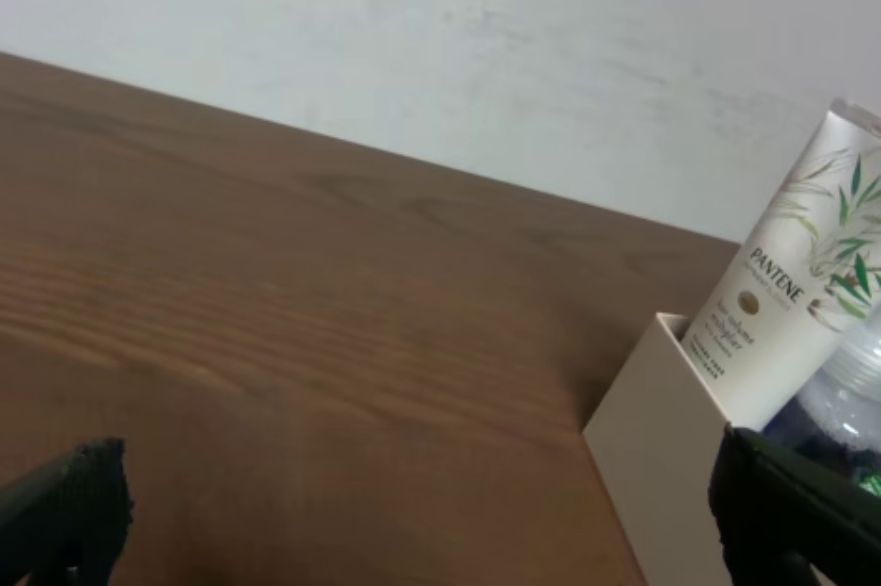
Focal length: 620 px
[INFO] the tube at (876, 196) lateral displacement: 171 millimeters to the right
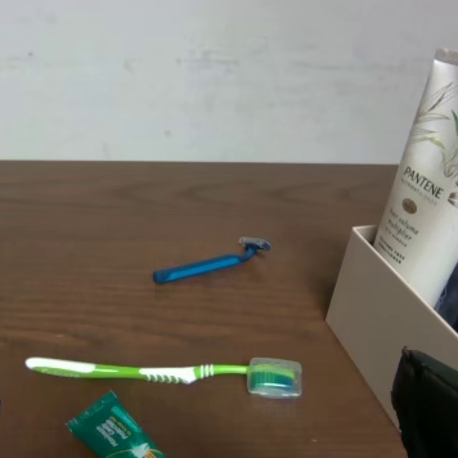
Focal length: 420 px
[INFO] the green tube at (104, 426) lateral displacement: 49 millimeters to the left
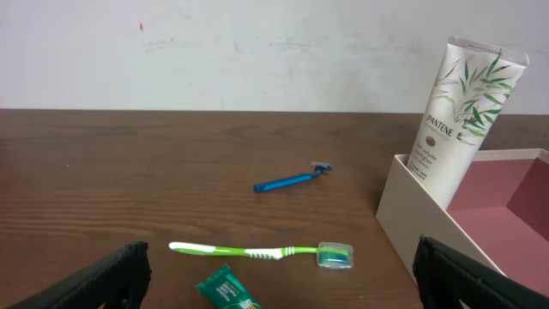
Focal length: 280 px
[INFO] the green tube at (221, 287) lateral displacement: 49 millimeters to the left
